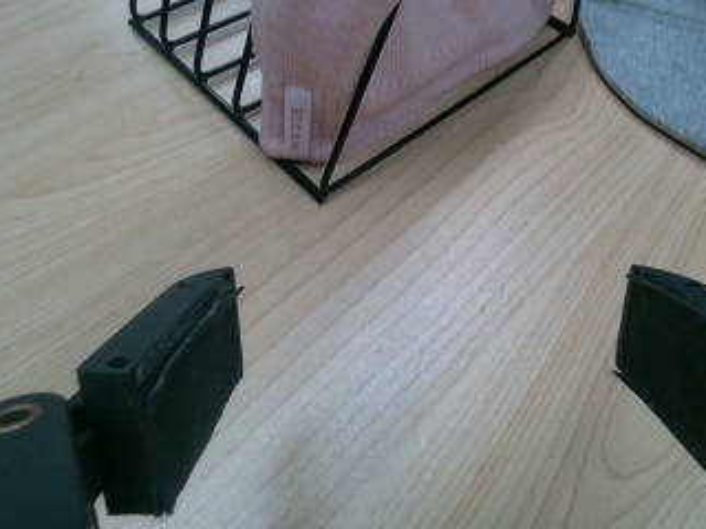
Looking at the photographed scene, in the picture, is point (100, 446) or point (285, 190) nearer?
point (100, 446)

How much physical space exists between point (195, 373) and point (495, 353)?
12.1cm

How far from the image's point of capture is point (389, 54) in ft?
0.586

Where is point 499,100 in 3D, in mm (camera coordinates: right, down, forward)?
(75, -84, 241)

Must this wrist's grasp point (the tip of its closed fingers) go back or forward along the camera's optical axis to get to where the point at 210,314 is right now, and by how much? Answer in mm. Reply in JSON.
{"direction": "back", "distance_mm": 28}

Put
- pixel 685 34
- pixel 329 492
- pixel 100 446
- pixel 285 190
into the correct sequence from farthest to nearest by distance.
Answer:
pixel 685 34 > pixel 285 190 > pixel 329 492 > pixel 100 446

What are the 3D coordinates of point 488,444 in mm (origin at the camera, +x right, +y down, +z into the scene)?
(45, 59, 155)

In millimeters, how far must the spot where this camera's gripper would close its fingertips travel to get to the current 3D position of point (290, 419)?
72

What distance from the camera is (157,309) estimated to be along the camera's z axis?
3.11 inches

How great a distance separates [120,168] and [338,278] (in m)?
0.109

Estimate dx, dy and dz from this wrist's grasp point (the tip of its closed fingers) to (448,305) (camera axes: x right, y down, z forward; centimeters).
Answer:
(2.1, 0.8, 6.8)

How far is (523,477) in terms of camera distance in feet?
0.490

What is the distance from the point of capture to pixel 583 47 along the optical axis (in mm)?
267

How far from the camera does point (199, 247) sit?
0.629 feet

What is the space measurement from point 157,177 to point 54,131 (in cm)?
5.8

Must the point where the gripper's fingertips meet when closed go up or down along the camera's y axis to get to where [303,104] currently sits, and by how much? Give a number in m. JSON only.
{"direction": "up", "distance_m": 0.069}

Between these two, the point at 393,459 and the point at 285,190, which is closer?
the point at 393,459

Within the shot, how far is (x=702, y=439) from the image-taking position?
7.1cm

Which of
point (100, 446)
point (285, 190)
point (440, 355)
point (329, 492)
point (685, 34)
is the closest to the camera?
point (100, 446)

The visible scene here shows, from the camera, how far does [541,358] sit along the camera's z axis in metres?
0.170

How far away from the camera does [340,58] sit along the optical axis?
16.5cm

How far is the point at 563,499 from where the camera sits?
0.479ft

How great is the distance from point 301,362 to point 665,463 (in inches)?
4.96

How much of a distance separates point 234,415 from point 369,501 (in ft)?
0.167

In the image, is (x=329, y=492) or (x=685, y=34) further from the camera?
(x=685, y=34)

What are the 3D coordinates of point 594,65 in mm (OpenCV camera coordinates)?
(135, -111, 258)

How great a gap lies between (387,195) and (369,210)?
12mm
